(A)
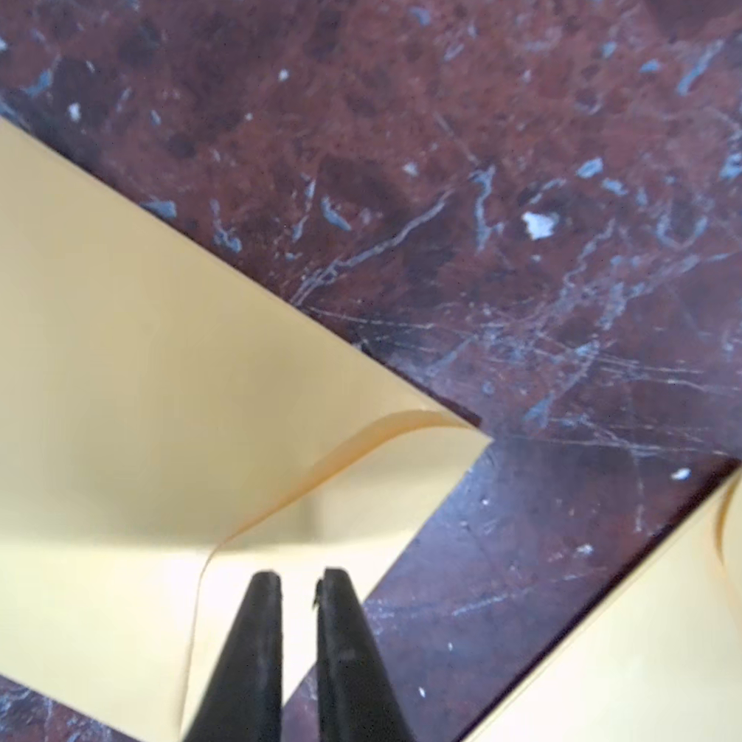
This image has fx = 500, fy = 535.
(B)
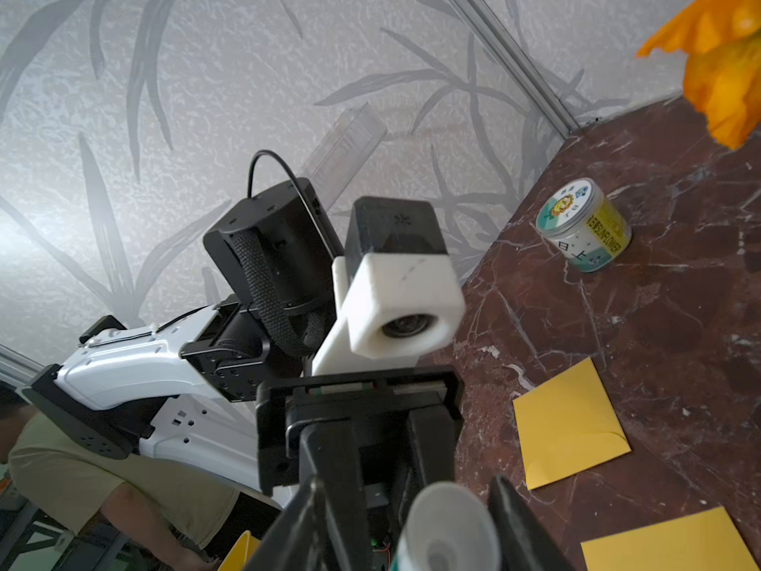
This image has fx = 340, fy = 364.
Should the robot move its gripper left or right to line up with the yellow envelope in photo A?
left
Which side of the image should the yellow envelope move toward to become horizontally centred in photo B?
left
